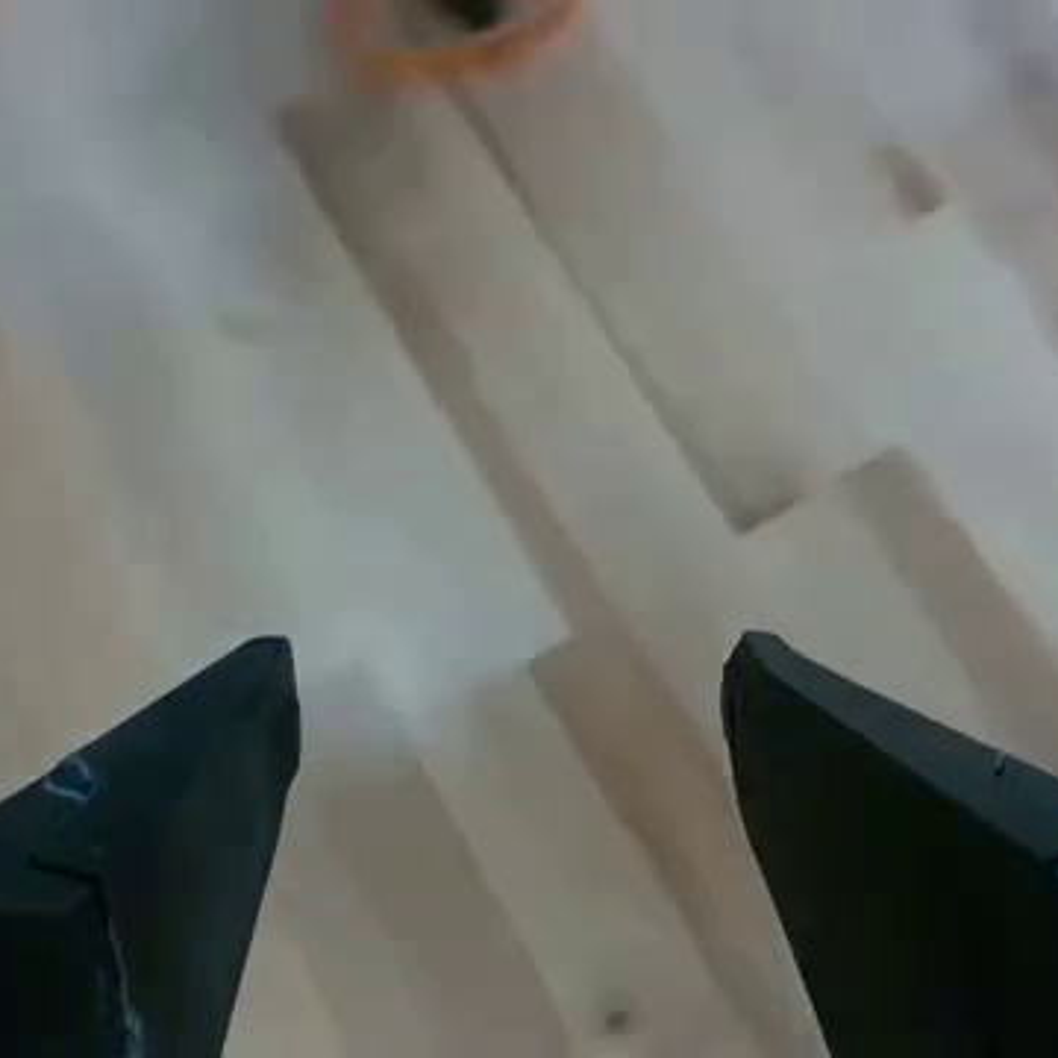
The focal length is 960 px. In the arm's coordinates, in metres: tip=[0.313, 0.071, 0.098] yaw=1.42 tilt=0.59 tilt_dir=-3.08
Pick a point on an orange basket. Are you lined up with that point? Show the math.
Orange basket: at (398, 69)
Spot straight below the gripper: (550, 712)
Error right in the picture ≈ -0.036 m
Error up in the picture ≈ 0.165 m
Picture right, in the arm's axes = (cos(yaw), sin(yaw)) = (cos(1.42), sin(1.42)) = (0.150, 0.989)
Picture up, in the arm's axes = (-sin(yaw), cos(yaw)) = (-0.989, 0.150)
Move = error right · picture right + error up · picture up = -0.036 · (0.150, 0.989) + 0.165 · (-0.989, 0.150) = (-0.169, -0.011) m
New position = tip + move = (0.313, 0.071) + (-0.169, -0.011) = (0.144, 0.060) m
Length of the move = √((-0.169)² + (-0.011)²) = 0.169 m
Lined up (within 0.02 m)? 0.169 ≥ 0.02, so no
